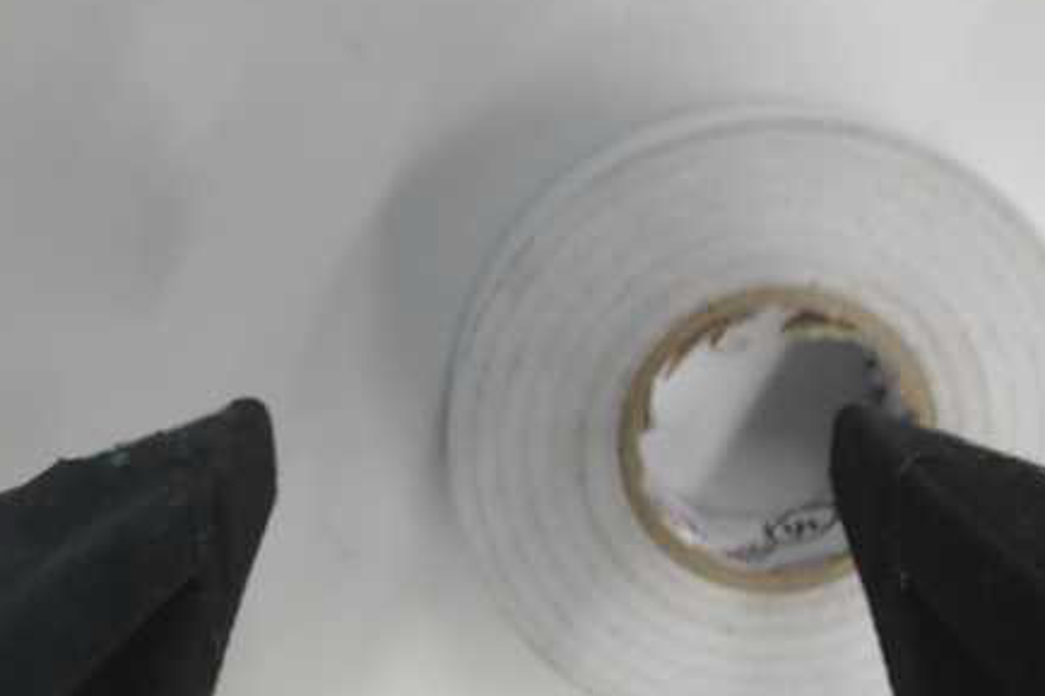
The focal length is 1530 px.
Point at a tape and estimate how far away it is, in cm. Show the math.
Position in the image: (803, 258)
Endpoints: (542, 653), (962, 169)
Size in the image = √((962 - 542)² + (653 - 169)²) = 641 px
Physical size ≈ 8.0 cm
Distance = focal length × physical size / size in the image = 1530 × 8.0 / 641 = 19.1 cm
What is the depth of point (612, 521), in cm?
19.5
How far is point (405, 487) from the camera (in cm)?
19.4
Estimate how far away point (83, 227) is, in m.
0.185
